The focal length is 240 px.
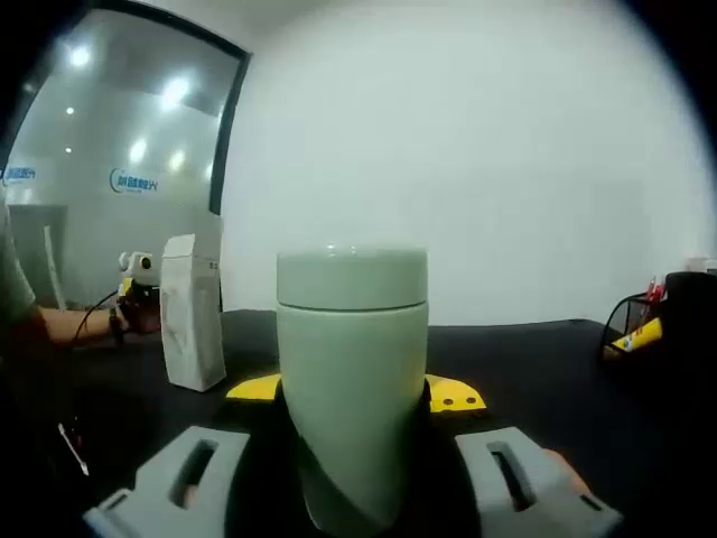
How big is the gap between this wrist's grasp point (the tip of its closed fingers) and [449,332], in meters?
0.427

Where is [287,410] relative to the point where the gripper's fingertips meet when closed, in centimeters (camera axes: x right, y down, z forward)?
(-4.0, 0.4, -4.5)

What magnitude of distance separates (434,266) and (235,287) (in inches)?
31.52

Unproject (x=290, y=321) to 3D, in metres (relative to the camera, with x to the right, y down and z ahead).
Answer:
(-0.021, 0.017, 0.074)

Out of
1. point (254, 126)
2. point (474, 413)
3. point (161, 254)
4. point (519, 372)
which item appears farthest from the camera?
point (254, 126)

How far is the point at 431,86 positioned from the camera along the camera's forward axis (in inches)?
21.53

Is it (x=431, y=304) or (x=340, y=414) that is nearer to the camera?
(x=340, y=414)

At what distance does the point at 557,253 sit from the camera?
43.1 cm

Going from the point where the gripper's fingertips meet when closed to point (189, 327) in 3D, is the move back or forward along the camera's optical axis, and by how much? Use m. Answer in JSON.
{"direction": "forward", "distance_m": 0.092}

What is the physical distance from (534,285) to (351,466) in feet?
1.943

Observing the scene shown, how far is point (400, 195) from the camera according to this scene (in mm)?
612

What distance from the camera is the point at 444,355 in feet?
1.188

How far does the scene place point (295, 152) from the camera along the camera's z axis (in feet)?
2.507

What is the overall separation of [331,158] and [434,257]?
0.445 meters

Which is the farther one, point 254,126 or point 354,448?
point 254,126

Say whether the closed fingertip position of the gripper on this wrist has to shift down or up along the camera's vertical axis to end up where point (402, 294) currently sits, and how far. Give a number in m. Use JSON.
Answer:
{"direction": "up", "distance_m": 0.048}

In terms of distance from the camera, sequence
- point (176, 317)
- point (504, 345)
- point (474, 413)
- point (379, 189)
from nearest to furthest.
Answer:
point (474, 413) < point (176, 317) < point (504, 345) < point (379, 189)

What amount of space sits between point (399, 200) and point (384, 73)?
0.489m

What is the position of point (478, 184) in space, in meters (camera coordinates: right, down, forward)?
(0.312, -0.214, 0.519)

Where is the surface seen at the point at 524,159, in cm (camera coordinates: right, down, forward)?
(44.0, -28.5, 45.4)

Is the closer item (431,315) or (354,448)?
(354,448)

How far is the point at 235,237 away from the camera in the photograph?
91.6 centimetres

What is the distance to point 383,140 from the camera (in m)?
0.624

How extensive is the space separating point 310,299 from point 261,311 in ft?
2.816

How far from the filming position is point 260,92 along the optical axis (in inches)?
34.32

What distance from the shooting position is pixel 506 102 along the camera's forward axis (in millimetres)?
452
